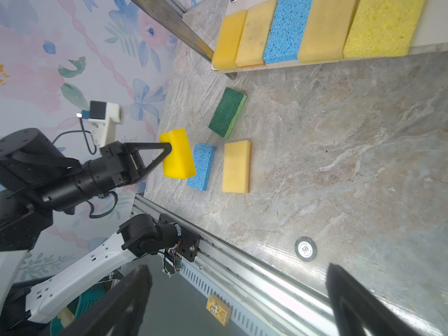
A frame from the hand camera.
the small round black-and-white disc at pixel (305,249) L-R distance from jaws: 5 in right
depth at the small round black-and-white disc at pixel (305,249): 14 in
